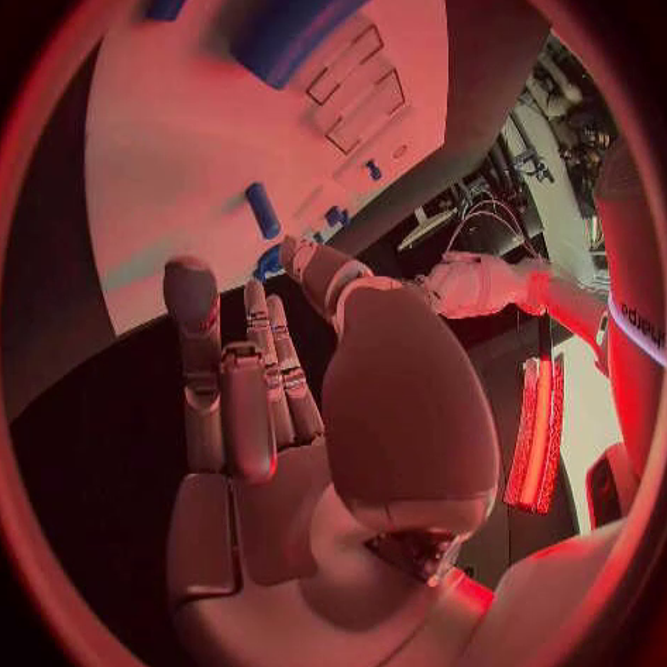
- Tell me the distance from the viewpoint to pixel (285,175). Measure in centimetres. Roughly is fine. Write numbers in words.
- Fifteen centimetres.
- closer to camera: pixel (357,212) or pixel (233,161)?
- Pixel (233,161).
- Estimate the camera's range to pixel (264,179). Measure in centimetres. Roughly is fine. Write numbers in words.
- Fourteen centimetres.
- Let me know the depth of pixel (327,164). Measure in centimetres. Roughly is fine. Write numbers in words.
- Seventeen centimetres.
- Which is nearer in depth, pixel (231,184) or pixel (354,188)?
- Pixel (231,184).
